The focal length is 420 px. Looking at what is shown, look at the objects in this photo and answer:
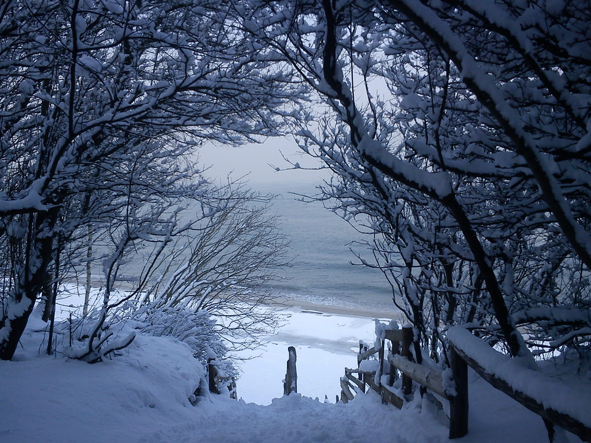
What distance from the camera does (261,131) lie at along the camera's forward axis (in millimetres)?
6160

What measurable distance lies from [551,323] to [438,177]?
4.96 feet

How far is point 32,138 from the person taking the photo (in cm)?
575

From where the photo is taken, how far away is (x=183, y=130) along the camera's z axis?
17.7 feet

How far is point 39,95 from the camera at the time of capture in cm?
458

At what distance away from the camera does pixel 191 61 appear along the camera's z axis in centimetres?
454

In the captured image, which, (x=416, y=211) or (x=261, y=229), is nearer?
(x=416, y=211)

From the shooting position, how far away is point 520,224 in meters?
3.46

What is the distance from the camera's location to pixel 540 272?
5.00 metres

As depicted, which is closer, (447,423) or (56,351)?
(447,423)

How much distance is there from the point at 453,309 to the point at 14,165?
5766 millimetres

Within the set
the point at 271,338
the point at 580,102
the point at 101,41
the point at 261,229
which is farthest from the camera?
the point at 271,338

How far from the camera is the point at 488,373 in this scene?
2471 millimetres

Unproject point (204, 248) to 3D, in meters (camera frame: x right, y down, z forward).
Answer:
(-2.99, 0.88, 13.64)

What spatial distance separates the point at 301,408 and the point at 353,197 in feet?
14.2

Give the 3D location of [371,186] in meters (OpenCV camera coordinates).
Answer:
(0.95, -0.44, 5.19)

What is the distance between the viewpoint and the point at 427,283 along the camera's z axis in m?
4.35

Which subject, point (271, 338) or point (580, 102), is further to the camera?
point (271, 338)

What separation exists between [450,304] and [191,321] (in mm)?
6325

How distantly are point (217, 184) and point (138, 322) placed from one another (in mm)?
4830

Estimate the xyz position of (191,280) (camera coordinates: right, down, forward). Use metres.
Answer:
(-3.27, 1.85, 13.16)

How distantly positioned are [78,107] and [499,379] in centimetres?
494

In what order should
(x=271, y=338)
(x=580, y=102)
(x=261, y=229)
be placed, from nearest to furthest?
(x=580, y=102)
(x=261, y=229)
(x=271, y=338)
